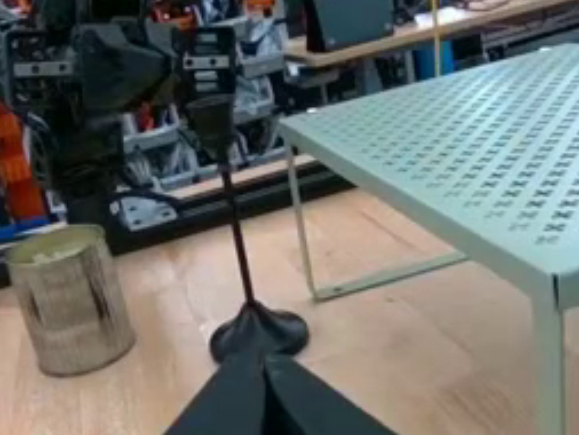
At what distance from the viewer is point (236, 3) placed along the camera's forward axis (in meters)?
2.345

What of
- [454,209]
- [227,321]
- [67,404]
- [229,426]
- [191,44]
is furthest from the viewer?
[191,44]

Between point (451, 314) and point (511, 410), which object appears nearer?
point (511, 410)

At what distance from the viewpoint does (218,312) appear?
1.879 ft

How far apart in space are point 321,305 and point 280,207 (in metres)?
0.246

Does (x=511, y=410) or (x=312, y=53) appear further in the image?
(x=312, y=53)

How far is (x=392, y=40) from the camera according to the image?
2397 mm

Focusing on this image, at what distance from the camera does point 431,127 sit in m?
0.418

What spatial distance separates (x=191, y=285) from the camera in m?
0.632

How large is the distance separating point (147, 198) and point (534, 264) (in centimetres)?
60.0

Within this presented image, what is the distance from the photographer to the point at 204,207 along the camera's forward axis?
0.776m

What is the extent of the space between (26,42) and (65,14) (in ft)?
0.217

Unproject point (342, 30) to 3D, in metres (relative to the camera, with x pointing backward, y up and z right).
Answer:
(-2.389, 0.577, 0.153)

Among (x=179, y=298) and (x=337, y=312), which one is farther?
(x=179, y=298)

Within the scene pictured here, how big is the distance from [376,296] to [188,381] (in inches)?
6.04

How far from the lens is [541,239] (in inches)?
9.89

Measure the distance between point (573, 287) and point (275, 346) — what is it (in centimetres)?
28.5

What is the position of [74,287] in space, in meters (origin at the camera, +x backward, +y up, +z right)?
(-0.497, -0.048, -0.149)

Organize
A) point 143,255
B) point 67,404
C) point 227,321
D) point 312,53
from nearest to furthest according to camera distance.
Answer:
point 67,404 → point 227,321 → point 143,255 → point 312,53

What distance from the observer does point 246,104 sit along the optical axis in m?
2.418

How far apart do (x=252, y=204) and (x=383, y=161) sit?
410mm

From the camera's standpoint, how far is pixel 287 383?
9.4 cm

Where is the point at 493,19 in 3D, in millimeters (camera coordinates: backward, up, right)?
(-2473, 617, 624)
